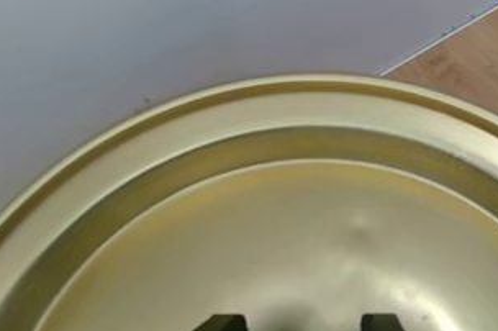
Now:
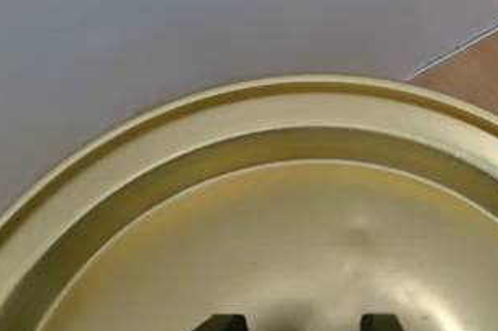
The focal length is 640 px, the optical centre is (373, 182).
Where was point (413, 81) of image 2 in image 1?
[423, 61]
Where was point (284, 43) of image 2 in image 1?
[285, 11]
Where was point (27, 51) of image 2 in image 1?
out of view
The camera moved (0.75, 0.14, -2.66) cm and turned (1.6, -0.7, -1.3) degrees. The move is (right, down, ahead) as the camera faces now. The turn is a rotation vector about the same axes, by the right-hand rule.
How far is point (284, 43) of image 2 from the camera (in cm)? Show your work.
In image 1: (285, 11)
Lens distortion: small
Without the rotation = (285, 11) rotated by (-1.6, 0.7, 1.3) degrees = (297, 28)
Parallax in y = 28 − 43 = -15 px
Pixels from centre = 28 − 182 = -154 px
Depth = (focal length × move down − pixels from centre × move ahead) / parallax = (640 × 0.14 − (-154) × (-2.66)) / (-15) = (89.6 − 409.64) / (-15) = -320.04 / (-15) = 21.3 cm
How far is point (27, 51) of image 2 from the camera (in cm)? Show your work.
In image 1: out of view, so can't triangulate
Depth ≈ 15.2 cm
